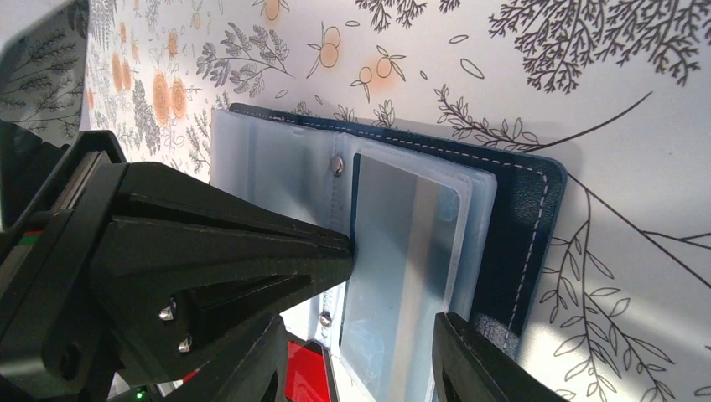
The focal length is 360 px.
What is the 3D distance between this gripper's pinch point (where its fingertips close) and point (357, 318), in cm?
4.7

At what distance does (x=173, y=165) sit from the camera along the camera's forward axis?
294 millimetres

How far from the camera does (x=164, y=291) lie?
103 millimetres

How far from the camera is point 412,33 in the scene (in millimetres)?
112

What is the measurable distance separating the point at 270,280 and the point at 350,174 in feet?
0.171

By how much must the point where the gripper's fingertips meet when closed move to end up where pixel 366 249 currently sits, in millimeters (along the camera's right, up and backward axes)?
(2, 18, -36)

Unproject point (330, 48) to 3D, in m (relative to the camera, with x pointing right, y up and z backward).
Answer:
(-0.010, 0.060, -0.139)

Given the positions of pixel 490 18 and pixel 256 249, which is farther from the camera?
pixel 256 249

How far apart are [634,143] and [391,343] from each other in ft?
0.304

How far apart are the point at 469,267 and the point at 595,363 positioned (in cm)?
3.7

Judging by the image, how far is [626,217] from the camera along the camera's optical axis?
0.079m

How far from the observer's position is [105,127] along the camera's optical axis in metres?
0.470

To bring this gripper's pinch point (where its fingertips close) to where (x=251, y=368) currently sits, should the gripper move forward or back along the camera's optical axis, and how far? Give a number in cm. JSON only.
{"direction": "back", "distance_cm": 2.6}

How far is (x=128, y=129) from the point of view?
385 mm

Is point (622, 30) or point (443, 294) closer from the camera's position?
point (622, 30)

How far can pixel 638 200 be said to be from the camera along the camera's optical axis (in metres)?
0.077

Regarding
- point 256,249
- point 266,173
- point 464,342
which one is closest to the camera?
point 464,342

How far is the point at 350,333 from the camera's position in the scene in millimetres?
146

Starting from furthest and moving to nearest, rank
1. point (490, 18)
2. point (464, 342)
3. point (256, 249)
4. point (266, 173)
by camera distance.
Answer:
point (266, 173), point (256, 249), point (490, 18), point (464, 342)

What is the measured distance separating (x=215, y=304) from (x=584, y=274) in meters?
0.124

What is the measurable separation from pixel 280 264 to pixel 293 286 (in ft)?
0.065

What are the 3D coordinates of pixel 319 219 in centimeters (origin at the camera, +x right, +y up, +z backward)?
(-1.5, -0.6, -14.7)

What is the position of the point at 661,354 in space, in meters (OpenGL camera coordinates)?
(0.067, -0.033, -0.078)

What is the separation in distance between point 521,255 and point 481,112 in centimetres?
4.0

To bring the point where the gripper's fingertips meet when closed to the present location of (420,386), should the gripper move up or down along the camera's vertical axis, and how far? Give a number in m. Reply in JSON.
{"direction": "down", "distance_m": 0.026}

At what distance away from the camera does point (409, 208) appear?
112 mm

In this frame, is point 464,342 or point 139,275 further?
point 139,275
